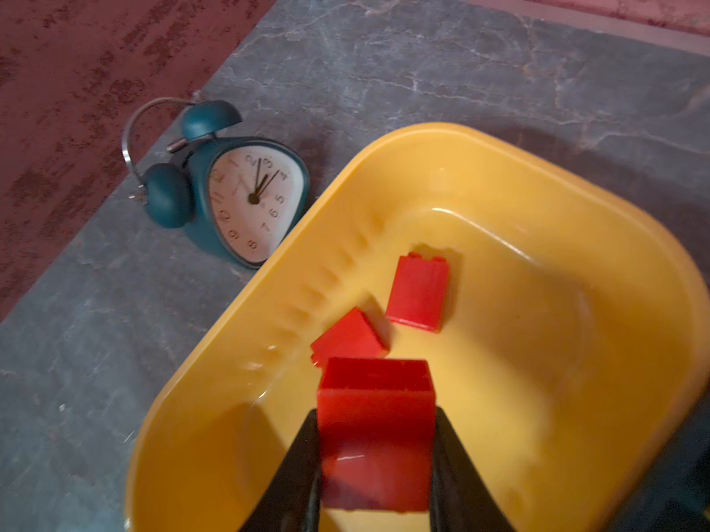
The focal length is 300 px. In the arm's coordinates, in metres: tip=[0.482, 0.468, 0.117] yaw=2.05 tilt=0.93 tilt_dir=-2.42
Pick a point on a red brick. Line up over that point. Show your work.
Red brick: pixel (374, 391)
Going straight down, the gripper lands at: (365, 429)
Offset right in the image ≈ 0.009 m
Offset up in the image ≈ 0.009 m
Image right, in the arm's axes = (cos(yaw), sin(yaw)) = (cos(2.05), sin(2.05)) = (-0.461, 0.887)
Image up, in the arm's axes = (-sin(yaw), cos(yaw)) = (-0.887, -0.461)
Move = offset right × image right + offset up × image up = 0.009 × (-0.461, 0.887) + 0.009 × (-0.887, -0.461) = (-0.012, 0.004) m
Goal = tip + move = (0.482, 0.468) + (-0.012, 0.004) = (0.470, 0.472) m
Length of the move = √((-0.012)² + 0.004²) = 0.013 m
Lined up before moving (within 0.02 m)? 0.013 < 0.02, so yes
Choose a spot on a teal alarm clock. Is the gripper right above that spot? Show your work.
Teal alarm clock: pixel (243, 197)
Going straight down, the gripper lands at: (365, 429)
Offset right in the image ≈ -0.096 m
Offset up in the image ≈ 0.124 m
Image right, in the arm's axes = (cos(yaw), sin(yaw)) = (cos(2.05), sin(2.05)) = (-0.461, 0.887)
Image up, in the arm's axes = (-sin(yaw), cos(yaw)) = (-0.887, -0.461)
Move = offset right × image right + offset up × image up = -0.096 × (-0.461, 0.887) + 0.124 × (-0.887, -0.461) = (-0.066, -0.142) m
Goal = tip + move = (0.482, 0.468) + (-0.066, -0.142) = (0.416, 0.326) m
Length of the move = √((-0.066)² + (-0.142)²) = 0.157 m
Lined up (within 0.02 m)? 0.157 ≥ 0.02, so no
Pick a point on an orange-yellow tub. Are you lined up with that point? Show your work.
Orange-yellow tub: pixel (667, 257)
Going straight down, the gripper lands at: (365, 429)
Offset right in the image ≈ 0.108 m
Offset up in the image ≈ 0.051 m
Image right, in the arm's axes = (cos(yaw), sin(yaw)) = (cos(2.05), sin(2.05)) = (-0.461, 0.887)
Image up, in the arm's axes = (-sin(yaw), cos(yaw)) = (-0.887, -0.461)
Move = offset right × image right + offset up × image up = 0.108 × (-0.461, 0.887) + 0.051 × (-0.887, -0.461) = (-0.095, 0.072) m
Goal = tip + move = (0.482, 0.468) + (-0.095, 0.072) = (0.387, 0.540) m
Length of the move = √((-0.095)² + 0.072²) = 0.119 m
Lined up (within 0.02 m)? 0.119 ≥ 0.02, so no
